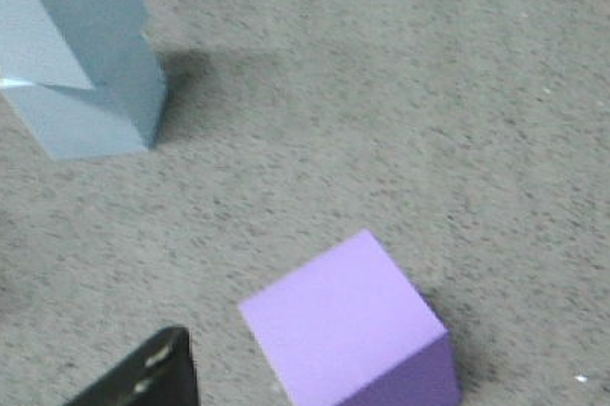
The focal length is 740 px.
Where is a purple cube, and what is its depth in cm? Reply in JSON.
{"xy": [356, 349], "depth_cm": 27.5}
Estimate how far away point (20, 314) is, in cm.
37.7
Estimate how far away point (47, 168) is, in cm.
44.3
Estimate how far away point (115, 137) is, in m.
0.434
